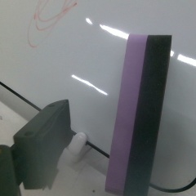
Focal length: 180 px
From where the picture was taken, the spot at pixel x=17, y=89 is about 20cm away.
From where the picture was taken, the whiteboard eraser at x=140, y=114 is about 11cm away.
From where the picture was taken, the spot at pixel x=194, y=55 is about 14cm away.
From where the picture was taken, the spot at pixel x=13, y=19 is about 21cm away.
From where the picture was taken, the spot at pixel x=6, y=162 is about 6cm away.
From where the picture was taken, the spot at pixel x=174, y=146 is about 14cm away.
